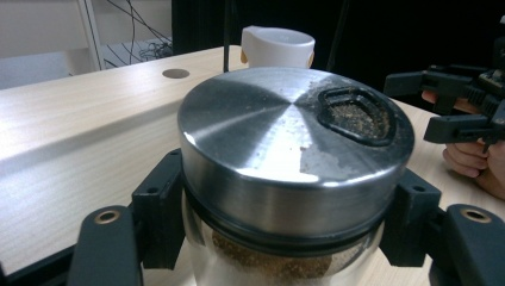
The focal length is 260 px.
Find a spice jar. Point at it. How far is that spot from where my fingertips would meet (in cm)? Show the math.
Where the fingertips would meet: pixel (274, 160), depth ≈ 11.4 cm
Spice jar: pixel (297, 138), depth ≈ 6.7 cm
Ahead = object depth − fingertip depth = 6.7 − 11.4 = -4.7 cm
Right of the fingertips ≈ 0.2 cm
Down from the fingertips ≈ -0.9 cm
Straight-line distance = √(ahead² + right² + down²) = √((-4.7)² + 0.2² + (-0.9)²) = 4.8 cm
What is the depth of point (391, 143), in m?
0.066
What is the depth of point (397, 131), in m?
0.069
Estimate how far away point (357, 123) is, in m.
0.072
